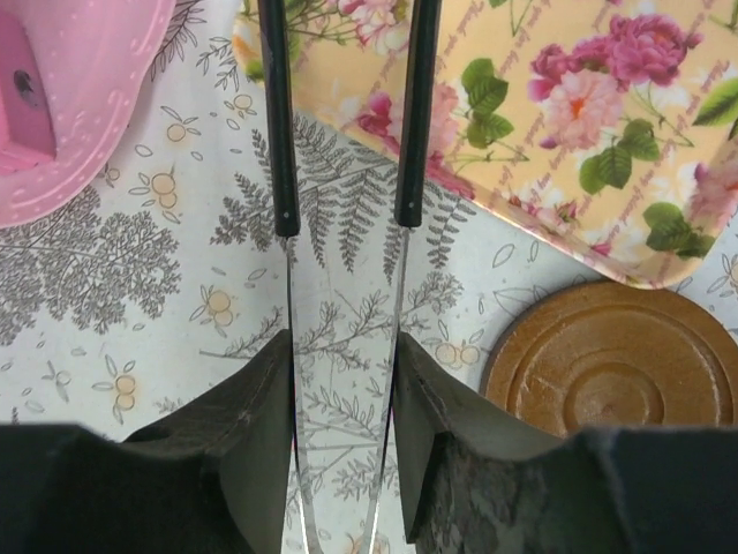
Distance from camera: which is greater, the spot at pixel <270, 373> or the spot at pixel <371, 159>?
spot at pixel <371, 159>

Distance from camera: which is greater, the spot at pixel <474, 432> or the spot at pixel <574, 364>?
spot at pixel <574, 364>

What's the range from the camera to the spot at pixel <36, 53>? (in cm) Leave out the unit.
22.1

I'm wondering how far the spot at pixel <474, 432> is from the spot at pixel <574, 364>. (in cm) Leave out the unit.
15.3

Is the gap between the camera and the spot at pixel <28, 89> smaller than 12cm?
no

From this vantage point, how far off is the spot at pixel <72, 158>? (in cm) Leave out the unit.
21.4

